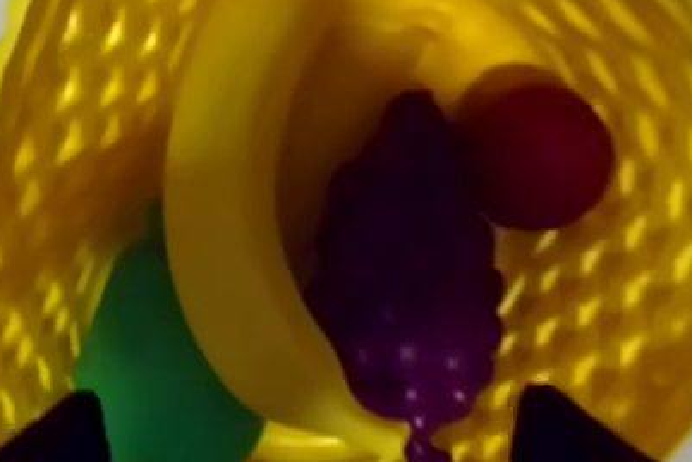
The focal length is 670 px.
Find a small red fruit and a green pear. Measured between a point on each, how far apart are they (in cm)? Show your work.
Small red fruit: at (534, 148), depth ≈ 18.3 cm
Green pear: at (155, 378), depth ≈ 19.0 cm
Gap across the image ≈ 12.8 cm
Depth gap = 19.0 − 18.3 = 0.7 cm
Total distance = √(gap across the image² + depth gap²) = √(12.8² + 0.7²) = 12.8 cm
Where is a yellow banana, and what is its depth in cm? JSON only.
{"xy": [229, 249], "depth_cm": 16.6}
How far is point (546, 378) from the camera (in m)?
0.206
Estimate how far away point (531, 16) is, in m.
0.181
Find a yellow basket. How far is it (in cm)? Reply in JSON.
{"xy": [677, 310], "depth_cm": 17.0}
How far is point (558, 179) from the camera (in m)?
0.184
